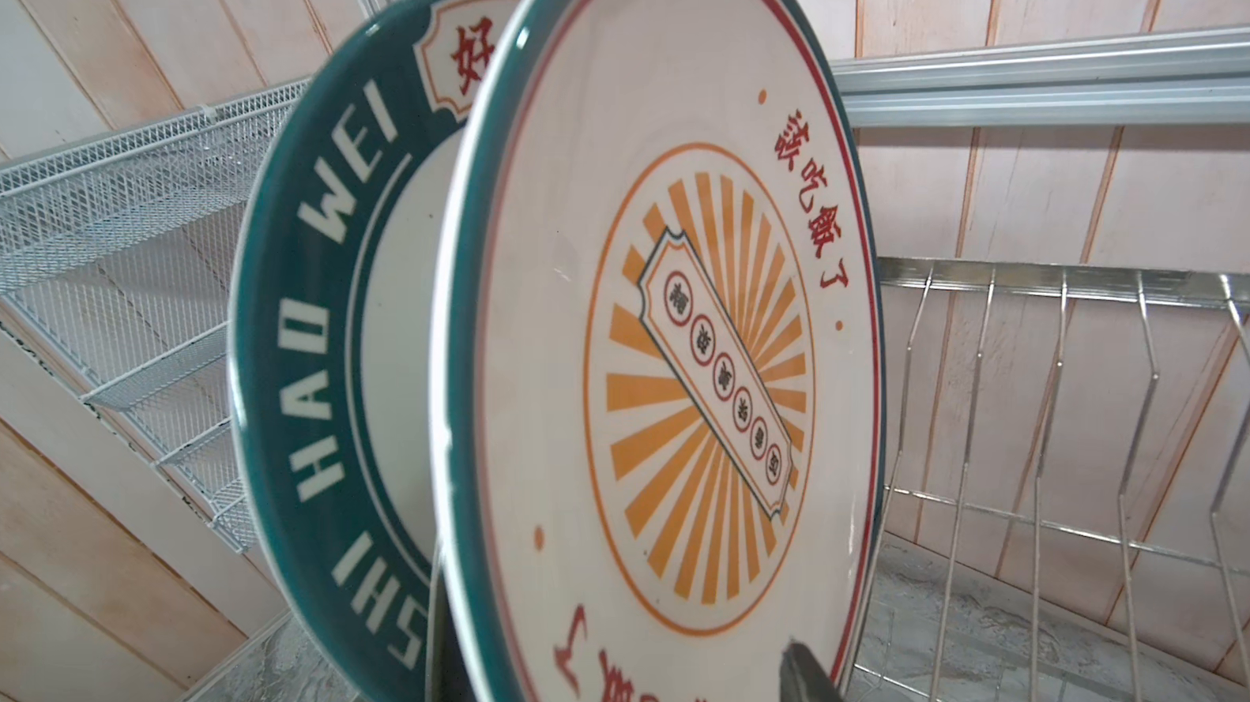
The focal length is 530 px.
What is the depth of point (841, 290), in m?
0.190
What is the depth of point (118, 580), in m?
0.525
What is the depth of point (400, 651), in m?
0.105
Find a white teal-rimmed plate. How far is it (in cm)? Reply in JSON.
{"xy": [348, 196], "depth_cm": 10.5}
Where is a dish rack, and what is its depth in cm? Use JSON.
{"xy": [91, 235], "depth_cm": 39.2}
